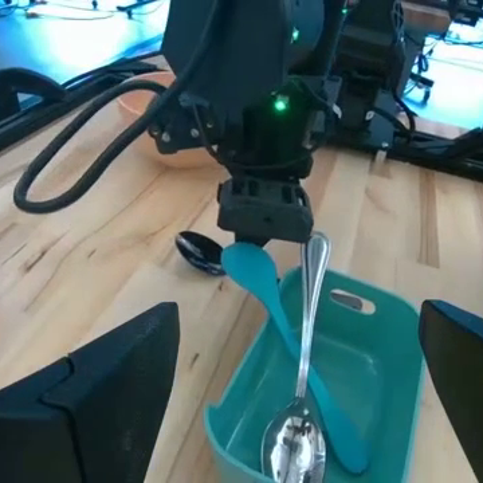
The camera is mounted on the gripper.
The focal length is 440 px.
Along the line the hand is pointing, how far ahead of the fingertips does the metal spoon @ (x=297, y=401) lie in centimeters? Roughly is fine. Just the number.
13
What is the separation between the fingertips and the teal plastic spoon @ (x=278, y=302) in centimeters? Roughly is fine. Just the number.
19
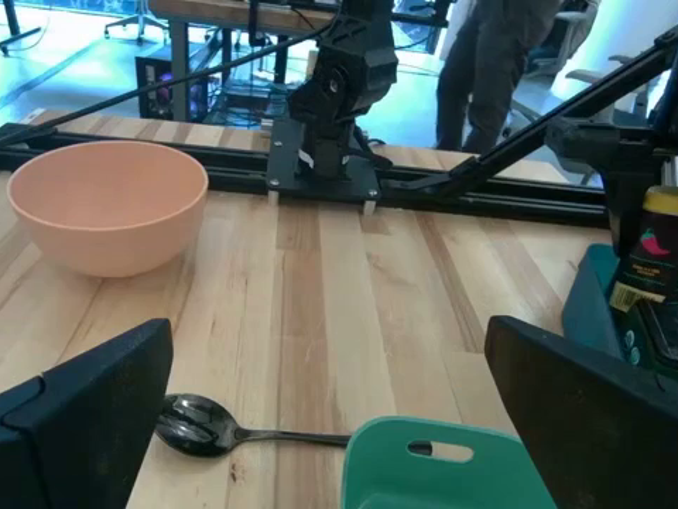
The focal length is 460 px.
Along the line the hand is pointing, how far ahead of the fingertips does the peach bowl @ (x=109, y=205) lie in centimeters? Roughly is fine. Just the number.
31
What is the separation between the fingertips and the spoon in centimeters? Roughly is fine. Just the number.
18
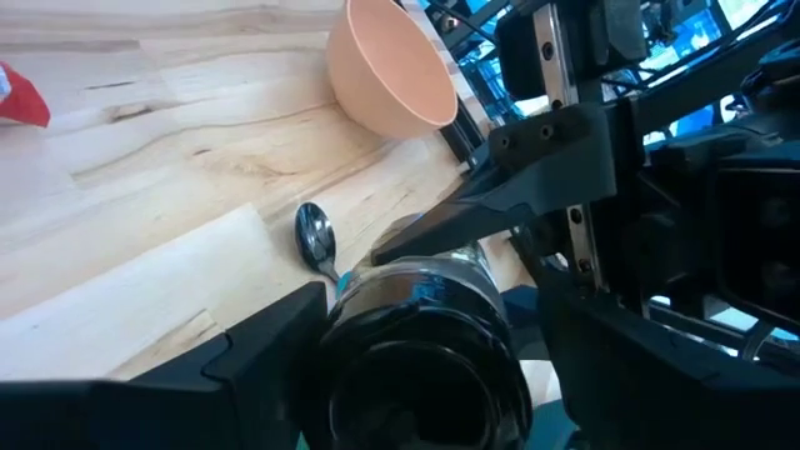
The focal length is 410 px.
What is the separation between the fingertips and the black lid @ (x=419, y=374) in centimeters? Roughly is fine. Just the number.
4
